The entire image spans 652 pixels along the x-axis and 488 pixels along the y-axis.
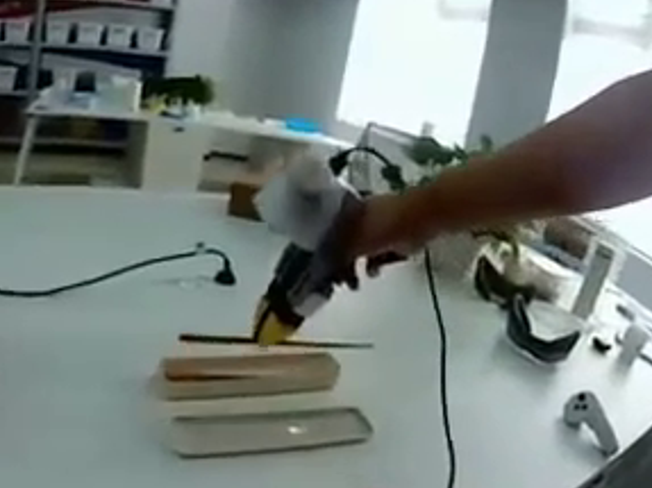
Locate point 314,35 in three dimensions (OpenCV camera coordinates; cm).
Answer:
(-3.0, -248.9, 537.3)

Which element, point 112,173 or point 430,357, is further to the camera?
point 112,173

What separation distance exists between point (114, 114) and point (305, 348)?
2.935 m

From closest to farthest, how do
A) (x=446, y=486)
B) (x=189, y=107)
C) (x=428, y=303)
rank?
(x=446, y=486), (x=428, y=303), (x=189, y=107)

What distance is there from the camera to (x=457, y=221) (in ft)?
1.324

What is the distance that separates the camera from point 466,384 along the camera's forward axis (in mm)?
724

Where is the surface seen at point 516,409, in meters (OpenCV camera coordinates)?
(0.315, 0.246, 0.689)

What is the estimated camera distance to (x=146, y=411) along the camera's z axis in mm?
469

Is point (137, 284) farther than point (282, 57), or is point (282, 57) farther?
point (282, 57)

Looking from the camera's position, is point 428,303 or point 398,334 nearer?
point 398,334

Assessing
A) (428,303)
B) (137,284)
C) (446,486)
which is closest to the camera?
(446,486)

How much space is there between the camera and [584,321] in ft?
3.998

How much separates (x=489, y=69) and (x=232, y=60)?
12.491ft

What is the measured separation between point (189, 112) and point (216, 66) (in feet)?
9.173

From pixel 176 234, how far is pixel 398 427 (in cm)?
64.2

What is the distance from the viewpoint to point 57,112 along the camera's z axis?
2880mm

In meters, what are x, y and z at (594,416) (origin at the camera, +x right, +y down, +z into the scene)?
(0.455, 0.255, 0.662)

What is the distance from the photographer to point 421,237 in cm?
42.3

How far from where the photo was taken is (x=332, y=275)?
1.457 feet

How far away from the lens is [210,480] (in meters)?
0.408

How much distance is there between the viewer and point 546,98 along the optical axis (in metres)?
2.726

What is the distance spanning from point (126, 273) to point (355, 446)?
1.592ft

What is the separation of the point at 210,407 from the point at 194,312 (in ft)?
0.729
